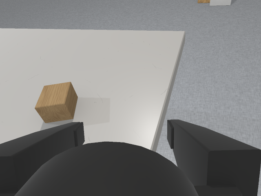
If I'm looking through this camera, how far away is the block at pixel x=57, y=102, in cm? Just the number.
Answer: 26.8
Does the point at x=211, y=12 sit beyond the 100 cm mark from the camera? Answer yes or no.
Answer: Yes
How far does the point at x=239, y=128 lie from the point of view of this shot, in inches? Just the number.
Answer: 43.2
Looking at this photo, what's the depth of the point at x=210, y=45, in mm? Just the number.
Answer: 1791
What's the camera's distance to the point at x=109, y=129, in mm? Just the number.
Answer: 264
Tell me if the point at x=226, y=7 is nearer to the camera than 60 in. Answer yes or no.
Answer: No
